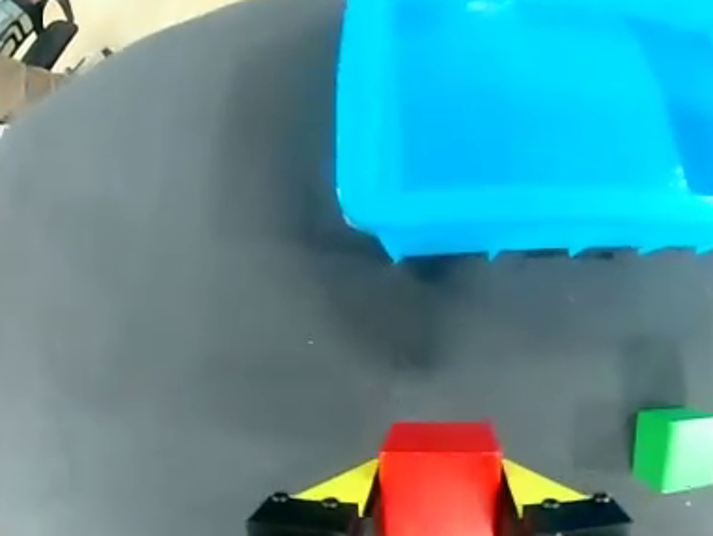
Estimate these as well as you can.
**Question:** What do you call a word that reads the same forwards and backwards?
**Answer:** A palindrome

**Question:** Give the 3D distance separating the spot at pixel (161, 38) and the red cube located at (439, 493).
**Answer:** Approximately 0.318 m.

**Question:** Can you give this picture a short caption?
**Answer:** A gripper holds a red block over a dark table with a blue bin and a green block.

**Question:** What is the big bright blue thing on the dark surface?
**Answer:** A plastic bin

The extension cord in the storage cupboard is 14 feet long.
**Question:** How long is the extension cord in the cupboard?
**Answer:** 14 feet

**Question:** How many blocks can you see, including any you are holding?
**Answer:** There are two blocks.

